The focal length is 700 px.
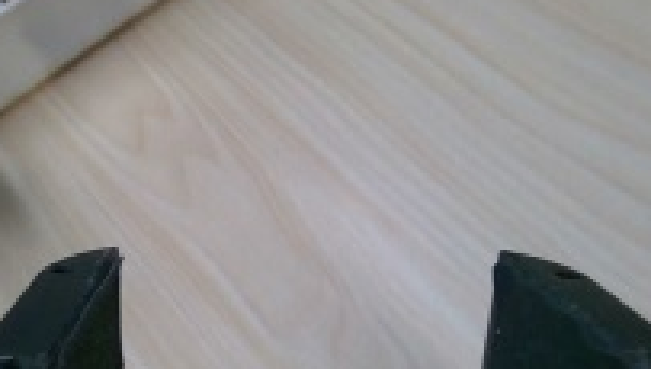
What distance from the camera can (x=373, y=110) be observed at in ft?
0.948

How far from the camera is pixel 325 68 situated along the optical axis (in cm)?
30.8

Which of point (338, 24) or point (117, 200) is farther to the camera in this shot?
point (338, 24)

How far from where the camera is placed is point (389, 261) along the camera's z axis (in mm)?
246

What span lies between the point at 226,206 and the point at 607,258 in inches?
5.33

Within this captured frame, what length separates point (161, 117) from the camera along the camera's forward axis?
0.309 m

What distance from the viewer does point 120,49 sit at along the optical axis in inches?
13.49

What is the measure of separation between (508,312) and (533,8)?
23.7 centimetres

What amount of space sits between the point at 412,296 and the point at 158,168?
12.1 cm

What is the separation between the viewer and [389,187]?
0.265m

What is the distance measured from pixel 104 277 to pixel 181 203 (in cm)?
19.0

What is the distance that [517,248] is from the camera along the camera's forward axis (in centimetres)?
24.1

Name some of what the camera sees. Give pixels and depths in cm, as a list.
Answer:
- bin (88, 8): 32.2 cm

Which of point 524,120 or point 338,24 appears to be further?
point 338,24

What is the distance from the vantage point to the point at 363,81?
0.984 feet

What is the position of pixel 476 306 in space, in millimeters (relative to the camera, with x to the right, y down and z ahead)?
(48, 40, 231)

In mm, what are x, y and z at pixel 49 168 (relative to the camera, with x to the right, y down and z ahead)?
(-124, -8, 302)

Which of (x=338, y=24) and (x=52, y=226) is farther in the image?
(x=338, y=24)
